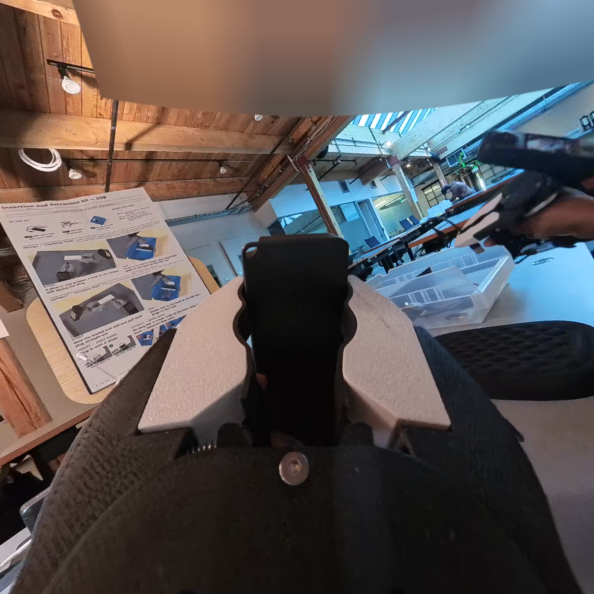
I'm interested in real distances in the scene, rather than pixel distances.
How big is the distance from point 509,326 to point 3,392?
9.666 feet

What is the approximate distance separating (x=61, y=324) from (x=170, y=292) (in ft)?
0.628

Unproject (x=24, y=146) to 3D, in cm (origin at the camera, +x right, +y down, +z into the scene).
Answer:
(-255.4, -141.1, 233.7)

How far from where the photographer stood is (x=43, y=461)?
1214 mm

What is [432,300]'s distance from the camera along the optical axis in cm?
42.2

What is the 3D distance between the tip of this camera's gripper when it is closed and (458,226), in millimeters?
1814

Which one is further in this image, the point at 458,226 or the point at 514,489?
the point at 458,226

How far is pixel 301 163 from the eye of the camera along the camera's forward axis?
195.18 inches

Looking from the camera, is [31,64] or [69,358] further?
[31,64]

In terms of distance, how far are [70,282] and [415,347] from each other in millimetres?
639

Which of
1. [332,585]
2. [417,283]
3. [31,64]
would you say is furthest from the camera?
[31,64]

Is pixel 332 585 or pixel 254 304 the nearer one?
pixel 332 585

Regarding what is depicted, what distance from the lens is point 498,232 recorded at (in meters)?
0.359

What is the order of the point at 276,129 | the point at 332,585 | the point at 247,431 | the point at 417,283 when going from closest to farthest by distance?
1. the point at 332,585
2. the point at 247,431
3. the point at 417,283
4. the point at 276,129

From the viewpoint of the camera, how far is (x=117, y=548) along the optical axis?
0.040 metres

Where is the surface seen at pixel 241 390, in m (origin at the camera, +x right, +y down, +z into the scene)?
(-0.015, 0.026, 0.069)

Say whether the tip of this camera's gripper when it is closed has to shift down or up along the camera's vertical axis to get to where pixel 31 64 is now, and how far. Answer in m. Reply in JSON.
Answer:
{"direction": "up", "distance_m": 1.924}

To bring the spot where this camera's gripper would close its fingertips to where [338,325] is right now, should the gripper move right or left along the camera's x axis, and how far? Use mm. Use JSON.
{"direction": "right", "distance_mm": 21}

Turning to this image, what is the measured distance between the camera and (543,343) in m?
0.253

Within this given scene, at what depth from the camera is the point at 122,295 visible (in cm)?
52.5

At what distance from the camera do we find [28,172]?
3.007 m

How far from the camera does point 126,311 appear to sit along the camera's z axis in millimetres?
515

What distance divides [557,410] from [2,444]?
3241 mm

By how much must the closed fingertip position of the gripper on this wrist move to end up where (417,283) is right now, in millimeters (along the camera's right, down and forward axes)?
(208, -13, 286)

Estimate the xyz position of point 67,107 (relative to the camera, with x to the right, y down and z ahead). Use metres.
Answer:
(-2.322, -1.918, 2.523)

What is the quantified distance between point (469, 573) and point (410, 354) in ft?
0.161

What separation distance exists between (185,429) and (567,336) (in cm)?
34.7
